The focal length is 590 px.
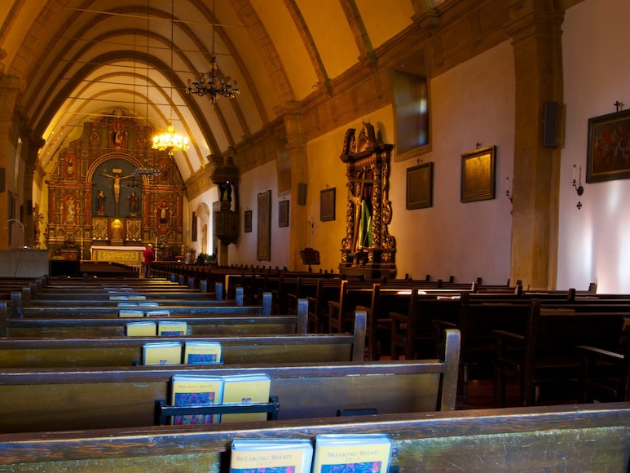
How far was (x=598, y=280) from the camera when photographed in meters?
6.97

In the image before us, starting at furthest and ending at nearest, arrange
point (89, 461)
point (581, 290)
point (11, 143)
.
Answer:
point (11, 143) > point (581, 290) > point (89, 461)

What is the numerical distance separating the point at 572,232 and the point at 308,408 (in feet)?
20.9

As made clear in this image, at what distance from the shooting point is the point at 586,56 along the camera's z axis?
724 centimetres

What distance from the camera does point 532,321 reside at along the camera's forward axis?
3.69m

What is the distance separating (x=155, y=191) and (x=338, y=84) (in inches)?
809

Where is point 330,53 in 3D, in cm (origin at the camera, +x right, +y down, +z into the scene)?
(34, -412, 1341)

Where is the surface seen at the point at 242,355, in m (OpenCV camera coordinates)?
(-0.30, 0.49, 2.44)

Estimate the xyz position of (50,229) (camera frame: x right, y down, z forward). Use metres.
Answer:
(-13.39, -0.35, 29.49)

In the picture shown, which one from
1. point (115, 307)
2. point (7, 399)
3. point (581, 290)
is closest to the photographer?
point (7, 399)

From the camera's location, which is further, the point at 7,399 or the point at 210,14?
the point at 210,14

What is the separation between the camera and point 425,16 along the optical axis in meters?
9.79

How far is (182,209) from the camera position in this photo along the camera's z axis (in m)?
32.4

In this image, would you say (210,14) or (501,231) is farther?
(210,14)

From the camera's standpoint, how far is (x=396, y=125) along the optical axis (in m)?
11.1

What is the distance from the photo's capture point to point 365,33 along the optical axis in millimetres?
11754

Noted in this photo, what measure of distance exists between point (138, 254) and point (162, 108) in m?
7.31

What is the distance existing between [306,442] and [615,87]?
6.87m

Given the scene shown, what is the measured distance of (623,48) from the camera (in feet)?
22.0

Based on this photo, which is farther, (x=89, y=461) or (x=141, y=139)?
(x=141, y=139)

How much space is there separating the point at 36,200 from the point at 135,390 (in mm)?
29841

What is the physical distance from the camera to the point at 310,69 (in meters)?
14.7

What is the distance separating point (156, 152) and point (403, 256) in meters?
23.7
